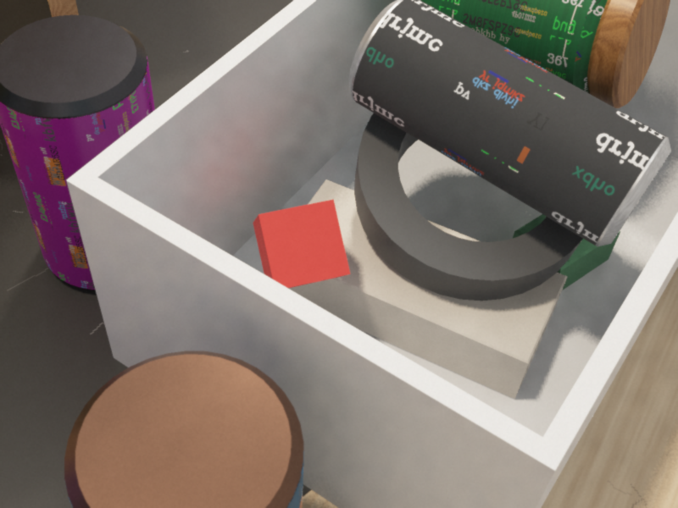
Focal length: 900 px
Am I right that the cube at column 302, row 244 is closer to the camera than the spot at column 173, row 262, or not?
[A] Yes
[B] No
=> B
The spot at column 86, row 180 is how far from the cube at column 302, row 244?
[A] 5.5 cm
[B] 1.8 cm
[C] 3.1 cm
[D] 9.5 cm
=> D
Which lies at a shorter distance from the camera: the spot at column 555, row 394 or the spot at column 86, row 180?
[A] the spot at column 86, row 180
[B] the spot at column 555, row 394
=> A
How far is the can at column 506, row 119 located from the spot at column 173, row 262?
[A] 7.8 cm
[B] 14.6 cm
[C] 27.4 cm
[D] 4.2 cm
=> B
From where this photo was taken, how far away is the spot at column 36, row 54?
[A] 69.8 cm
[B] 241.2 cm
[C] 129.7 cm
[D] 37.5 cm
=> D
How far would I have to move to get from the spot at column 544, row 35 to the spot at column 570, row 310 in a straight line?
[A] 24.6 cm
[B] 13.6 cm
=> B
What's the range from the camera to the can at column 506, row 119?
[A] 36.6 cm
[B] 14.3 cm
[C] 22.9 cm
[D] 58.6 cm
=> A
